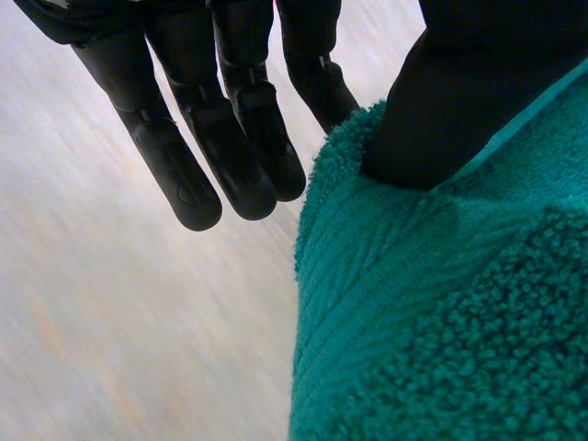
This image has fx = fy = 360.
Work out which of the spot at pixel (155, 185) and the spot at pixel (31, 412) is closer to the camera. The spot at pixel (31, 412)
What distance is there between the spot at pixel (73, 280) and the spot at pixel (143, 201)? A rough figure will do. 158 mm
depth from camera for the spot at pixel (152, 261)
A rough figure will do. 554 mm
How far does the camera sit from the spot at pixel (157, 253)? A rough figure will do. 559 mm
